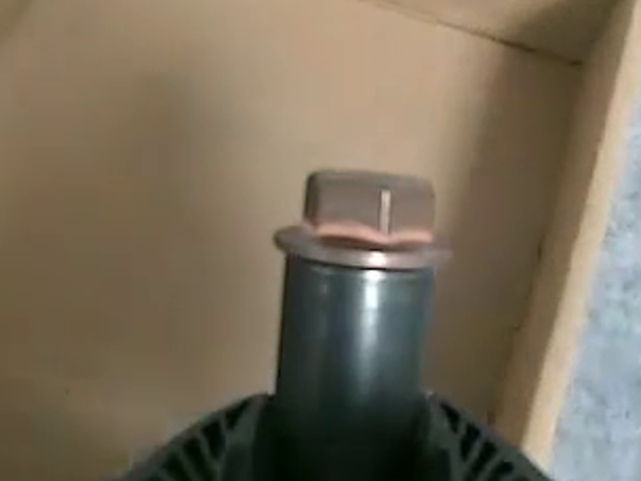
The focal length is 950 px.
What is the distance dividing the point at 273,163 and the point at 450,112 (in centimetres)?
4.5

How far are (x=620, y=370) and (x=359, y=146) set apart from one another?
81 millimetres

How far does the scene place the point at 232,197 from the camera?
22.7 cm

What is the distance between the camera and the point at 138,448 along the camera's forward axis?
20.7cm

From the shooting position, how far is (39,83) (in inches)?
9.42

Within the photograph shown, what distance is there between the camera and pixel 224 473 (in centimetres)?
10.8

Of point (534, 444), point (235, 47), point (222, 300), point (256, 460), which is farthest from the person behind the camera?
point (235, 47)

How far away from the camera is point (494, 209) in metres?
0.22

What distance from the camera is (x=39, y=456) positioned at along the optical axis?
20.7 centimetres

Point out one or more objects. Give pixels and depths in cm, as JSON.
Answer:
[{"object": "open cardboard box", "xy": [591, 180], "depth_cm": 17.5}]

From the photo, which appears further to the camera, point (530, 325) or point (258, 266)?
point (258, 266)

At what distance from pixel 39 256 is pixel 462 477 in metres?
0.14

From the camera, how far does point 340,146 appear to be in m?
0.23

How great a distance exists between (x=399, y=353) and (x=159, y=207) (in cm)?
12.4

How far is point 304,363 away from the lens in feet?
0.38

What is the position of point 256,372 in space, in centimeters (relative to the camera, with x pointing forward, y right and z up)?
(21.2, -1.4, -2.9)

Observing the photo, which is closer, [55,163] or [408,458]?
[408,458]

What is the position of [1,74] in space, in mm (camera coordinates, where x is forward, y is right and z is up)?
(236, -76, 40)
